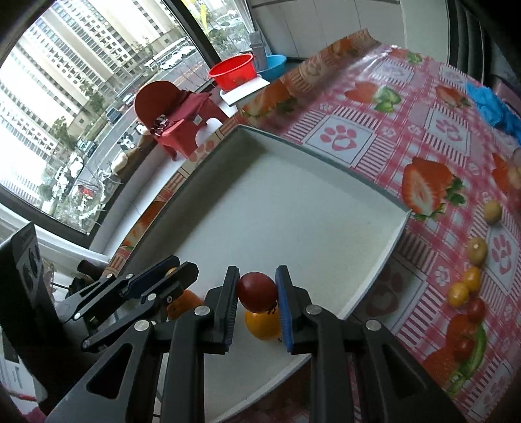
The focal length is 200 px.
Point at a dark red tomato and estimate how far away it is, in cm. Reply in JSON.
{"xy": [256, 288], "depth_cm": 10.6}
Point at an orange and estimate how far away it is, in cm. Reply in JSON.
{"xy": [263, 325], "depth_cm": 13.2}
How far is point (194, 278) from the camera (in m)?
0.154
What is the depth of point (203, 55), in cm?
110.4
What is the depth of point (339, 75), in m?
0.260
